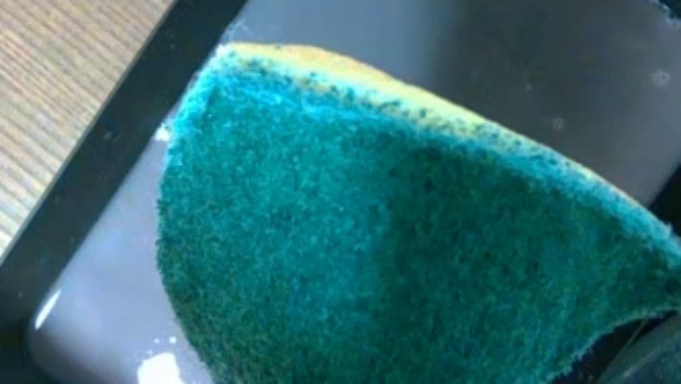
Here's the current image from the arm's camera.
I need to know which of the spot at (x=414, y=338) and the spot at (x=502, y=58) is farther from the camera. the spot at (x=502, y=58)
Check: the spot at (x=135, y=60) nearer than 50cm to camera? yes
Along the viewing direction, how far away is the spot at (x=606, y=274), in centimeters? approximately 6.4cm
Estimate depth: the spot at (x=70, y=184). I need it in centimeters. approximately 22.5cm
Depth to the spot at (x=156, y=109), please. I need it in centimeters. approximately 24.8cm
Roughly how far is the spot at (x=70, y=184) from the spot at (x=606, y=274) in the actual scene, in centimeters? approximately 19.9cm
